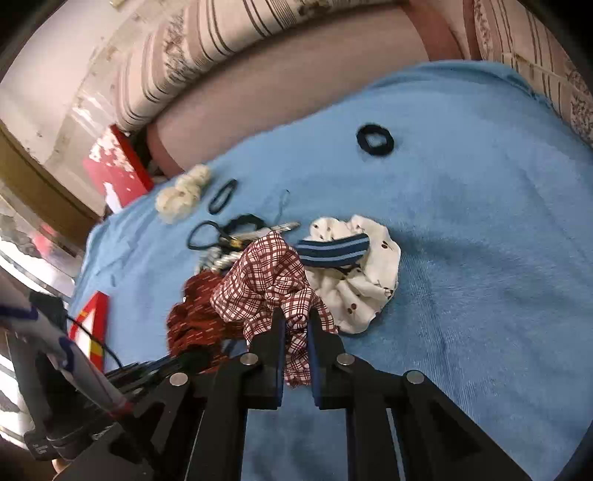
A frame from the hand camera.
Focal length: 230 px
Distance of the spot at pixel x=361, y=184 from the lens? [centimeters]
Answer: 20.1
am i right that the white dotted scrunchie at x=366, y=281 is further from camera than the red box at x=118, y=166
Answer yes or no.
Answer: no
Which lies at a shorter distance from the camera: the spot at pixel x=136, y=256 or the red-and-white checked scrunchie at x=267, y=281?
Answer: red-and-white checked scrunchie at x=267, y=281
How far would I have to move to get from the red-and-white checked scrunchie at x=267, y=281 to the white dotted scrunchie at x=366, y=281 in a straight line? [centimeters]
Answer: 5.6
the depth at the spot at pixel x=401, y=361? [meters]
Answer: 0.118
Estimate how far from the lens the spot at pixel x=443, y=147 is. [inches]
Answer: 6.8
